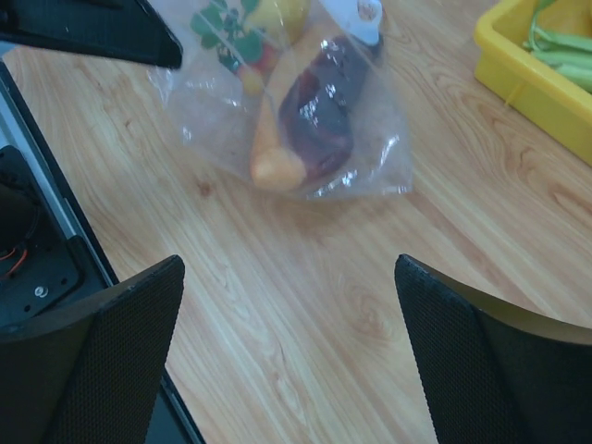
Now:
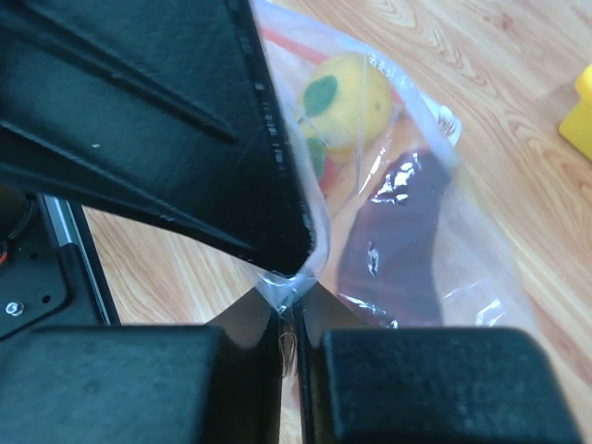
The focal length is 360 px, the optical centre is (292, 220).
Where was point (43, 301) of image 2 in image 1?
[62, 283]
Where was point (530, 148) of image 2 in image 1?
[449, 95]
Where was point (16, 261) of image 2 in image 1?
[35, 255]
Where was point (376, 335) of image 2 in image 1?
on the gripper
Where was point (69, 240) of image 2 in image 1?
[74, 233]
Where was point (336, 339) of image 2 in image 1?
on the gripper
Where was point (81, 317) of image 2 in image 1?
[93, 290]
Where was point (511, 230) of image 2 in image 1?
[433, 170]
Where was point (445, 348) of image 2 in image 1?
on the gripper
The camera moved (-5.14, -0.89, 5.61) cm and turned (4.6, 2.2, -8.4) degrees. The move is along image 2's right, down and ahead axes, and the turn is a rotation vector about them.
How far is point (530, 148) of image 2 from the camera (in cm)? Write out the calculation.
In image 1: (449, 95)
Lens distortion: small
With the camera's turn undone = (449, 95) rotated by (-4.6, -2.2, 8.4) degrees = (443, 150)
Parallax in x = 443 − 530 = -87 px
Pixels from centre = 443 − 292 = 151 px
Depth = (focal length × move right − pixels from centre × move ahead) ÷ parallax = (360 × (-5.14) − 151 × 5.61) ÷ (-87) = (-1850.4 − 847.11) ÷ (-87) = -2697.51 ÷ (-87) = 31.0 cm
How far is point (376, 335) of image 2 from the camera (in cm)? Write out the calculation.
In image 1: it moves with the camera, so can't triangulate
Estimated depth ≈ 3.4 cm
